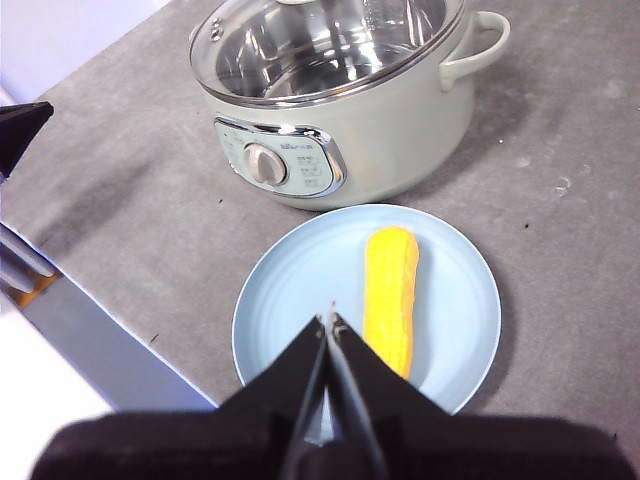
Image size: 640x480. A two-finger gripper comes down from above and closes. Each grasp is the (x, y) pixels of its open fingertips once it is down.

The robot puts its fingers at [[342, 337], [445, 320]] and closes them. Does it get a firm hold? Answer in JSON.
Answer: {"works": true}

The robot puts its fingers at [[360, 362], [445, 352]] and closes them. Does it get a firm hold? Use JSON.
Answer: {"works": false, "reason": "off_balance"}

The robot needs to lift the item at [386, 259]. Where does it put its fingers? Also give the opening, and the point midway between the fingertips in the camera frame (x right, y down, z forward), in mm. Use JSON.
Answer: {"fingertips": [[355, 302], [431, 297]], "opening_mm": 58, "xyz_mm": [49, 47, 344]}

